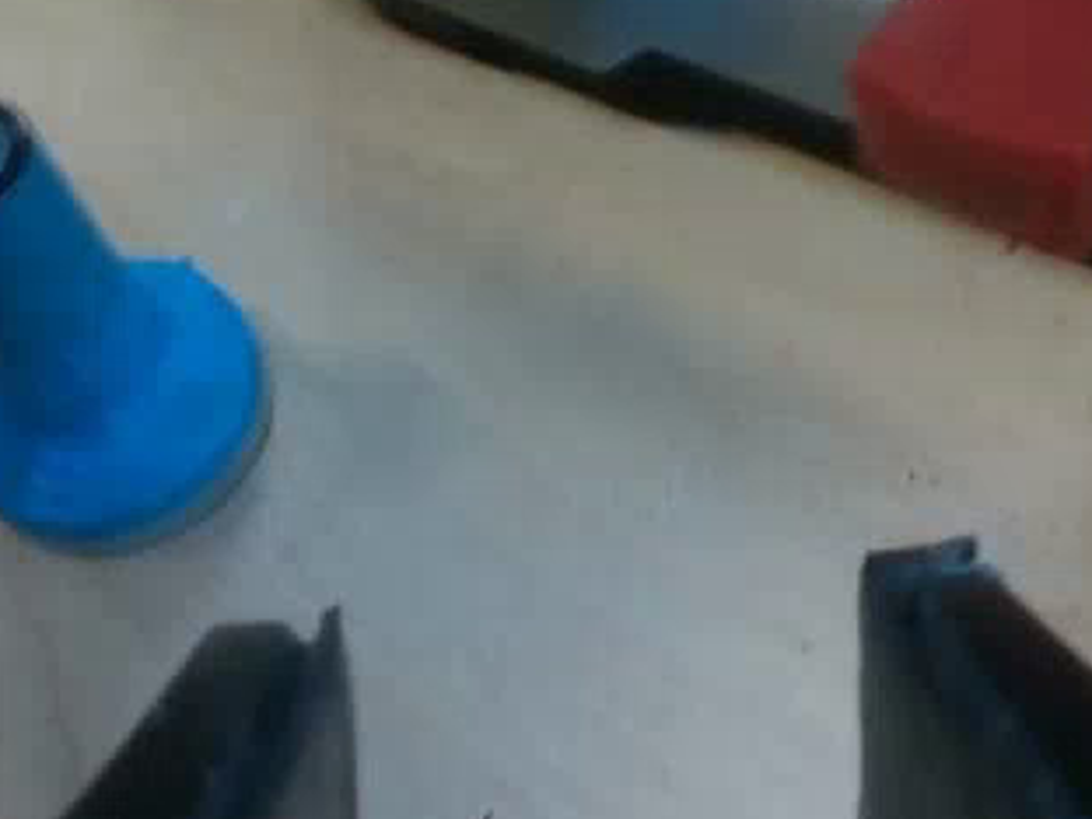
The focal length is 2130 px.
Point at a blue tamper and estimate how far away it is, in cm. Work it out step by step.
Location: (85, 351)
Edge pixels: (5, 107), (157, 533)
Size in pixels = √((157 − 5)² + (533 − 107)²) = 452 px
Physical size ≈ 7.2 cm
Depth = focal length × physical size ÷ size in pixels = 2130 × 7.2 ÷ 452 = 33.9 cm
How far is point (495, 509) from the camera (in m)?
0.331
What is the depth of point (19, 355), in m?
0.317
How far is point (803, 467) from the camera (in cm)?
32.4
